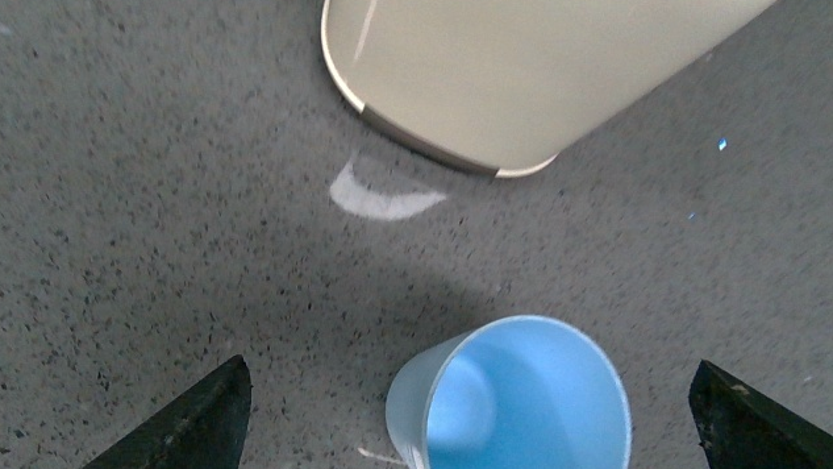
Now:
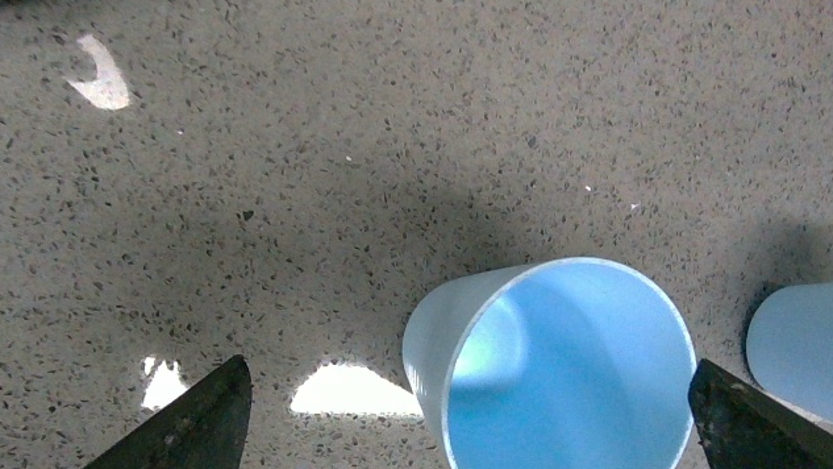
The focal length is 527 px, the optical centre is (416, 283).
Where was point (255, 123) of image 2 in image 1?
[604, 272]
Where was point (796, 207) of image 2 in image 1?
out of view
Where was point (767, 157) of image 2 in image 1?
out of view
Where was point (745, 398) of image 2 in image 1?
on the gripper
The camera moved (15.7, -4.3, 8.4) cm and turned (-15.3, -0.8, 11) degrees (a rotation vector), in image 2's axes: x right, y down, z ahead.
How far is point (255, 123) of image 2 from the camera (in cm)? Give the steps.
Match in image 1: (604, 272)
Lens distortion: small
With the camera's turn undone = (604, 272) rotated by (15.3, 0.8, -11) degrees = (603, 88)
Shift in x = 603 − 255 = 348 px
Pixels from centre = 603 − 416 = 187 px
Depth = (focal length × move right − pixels from centre × move ahead) ÷ shift = (527 × 15.7 − 187 × 8.4) ÷ 348 = (8273.9 − 1570.8) ÷ 348 = 6703.1 ÷ 348 = 19.3 cm
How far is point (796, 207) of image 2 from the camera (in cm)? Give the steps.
Match in image 1: out of view, so can't triangulate
Depth ≈ 27.1 cm
